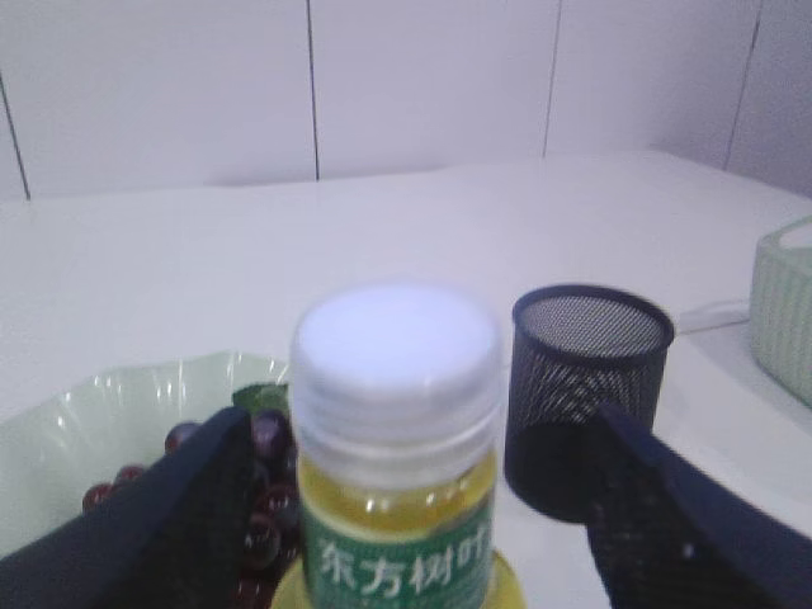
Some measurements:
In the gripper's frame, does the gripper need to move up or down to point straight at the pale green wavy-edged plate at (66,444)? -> For pointing at the pale green wavy-edged plate at (66,444), the required vertical shift in the gripper's own frame is down.
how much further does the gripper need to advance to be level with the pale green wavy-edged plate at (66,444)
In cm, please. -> 18.2cm or so.
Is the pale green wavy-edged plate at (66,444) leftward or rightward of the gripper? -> For the pale green wavy-edged plate at (66,444), it's left.
